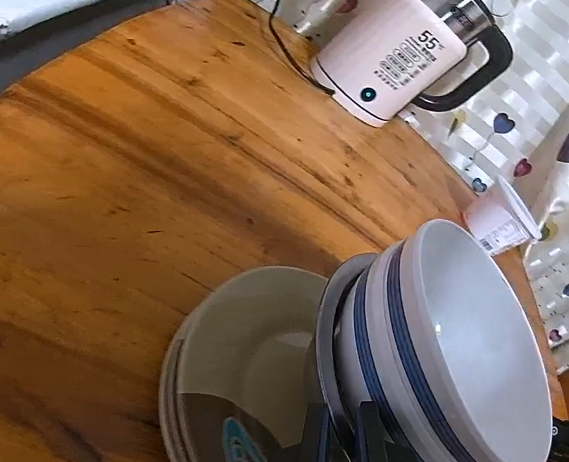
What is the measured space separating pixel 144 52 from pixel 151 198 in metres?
0.169

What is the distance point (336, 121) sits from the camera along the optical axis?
462 millimetres

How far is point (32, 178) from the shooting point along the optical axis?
17.9 cm

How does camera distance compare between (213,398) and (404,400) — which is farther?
(213,398)

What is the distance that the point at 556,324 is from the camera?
3.142 feet

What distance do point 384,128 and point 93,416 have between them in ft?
1.767

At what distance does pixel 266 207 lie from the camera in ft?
0.919

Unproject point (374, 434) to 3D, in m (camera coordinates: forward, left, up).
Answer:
(0.093, -0.023, -0.054)

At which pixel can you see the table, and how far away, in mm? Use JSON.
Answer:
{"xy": [86, 217], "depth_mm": 187}

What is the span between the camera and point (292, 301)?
0.652ft

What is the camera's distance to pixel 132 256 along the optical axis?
192 mm

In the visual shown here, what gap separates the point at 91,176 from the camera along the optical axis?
20.4 centimetres

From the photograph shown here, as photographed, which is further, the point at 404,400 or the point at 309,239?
the point at 309,239

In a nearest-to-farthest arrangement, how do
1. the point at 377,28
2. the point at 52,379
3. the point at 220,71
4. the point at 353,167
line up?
1. the point at 52,379
2. the point at 220,71
3. the point at 353,167
4. the point at 377,28

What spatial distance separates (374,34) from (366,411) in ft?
1.548

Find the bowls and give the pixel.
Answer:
(445, 359)

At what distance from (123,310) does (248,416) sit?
76 mm

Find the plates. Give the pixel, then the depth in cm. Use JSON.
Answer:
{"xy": [227, 372], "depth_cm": 15.2}

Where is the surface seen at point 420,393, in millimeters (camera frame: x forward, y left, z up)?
(105, -40, -48)

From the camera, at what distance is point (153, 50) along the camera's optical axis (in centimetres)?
31.5
